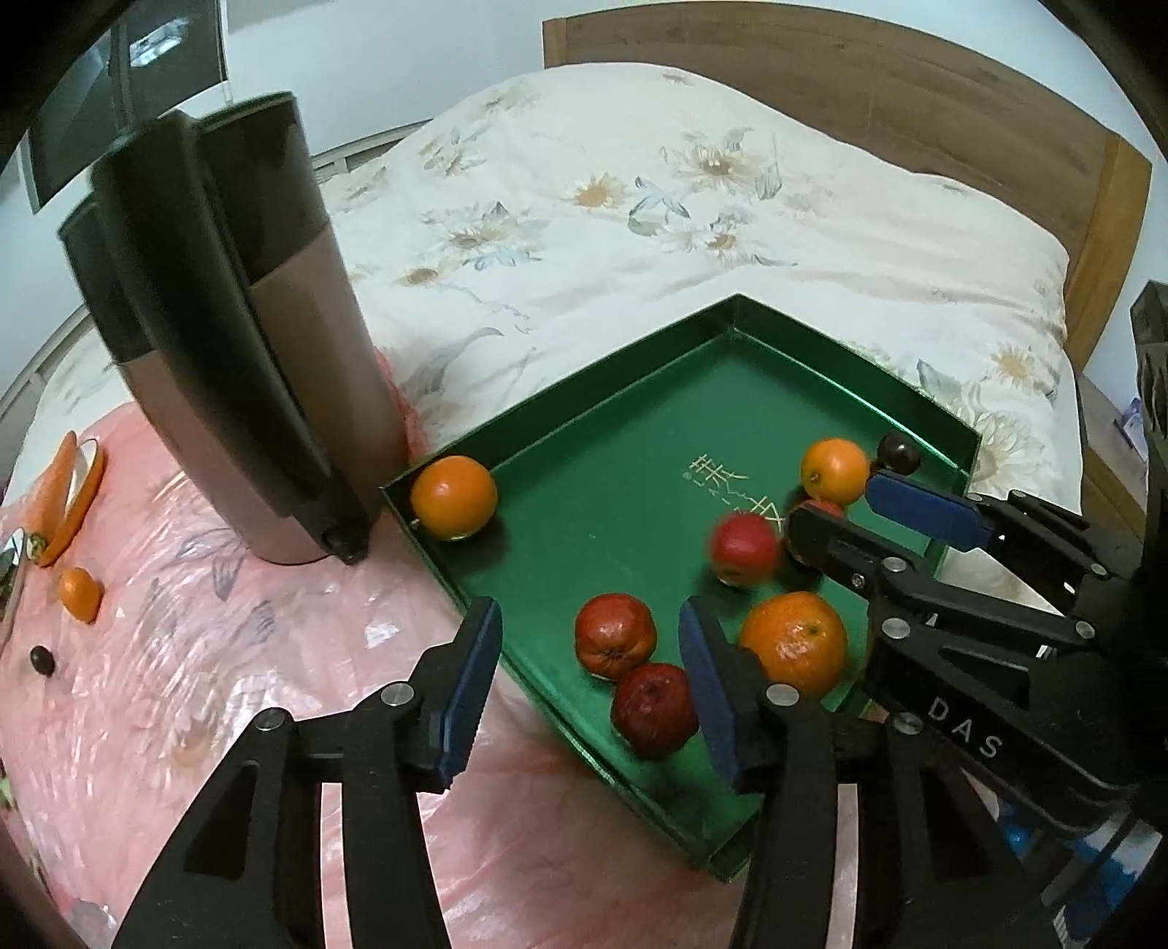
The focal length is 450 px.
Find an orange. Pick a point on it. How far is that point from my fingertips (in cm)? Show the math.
Where the fingertips would meet: pixel (585, 609), depth ~ 13.1 cm
Orange: pixel (452, 496), depth ~ 19.5 cm
Ahead = object depth - fingertip depth = 19.5 - 13.1 = 6.4 cm
Right of the fingertips ~ -6.0 cm
Down from the fingertips ~ -3.3 cm
Straight-line distance = sqrt(ahead**2 + right**2 + down**2) = sqrt(6.4**2 + (-6.0)**2 + (-3.3)**2) = 9.4 cm
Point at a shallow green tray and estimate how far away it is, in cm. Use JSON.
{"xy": [618, 469], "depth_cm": 24.2}
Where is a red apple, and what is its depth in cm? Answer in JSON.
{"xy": [655, 716], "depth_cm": 13.1}
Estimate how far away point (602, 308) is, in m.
0.34
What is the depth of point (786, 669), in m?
0.14
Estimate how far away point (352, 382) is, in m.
0.20
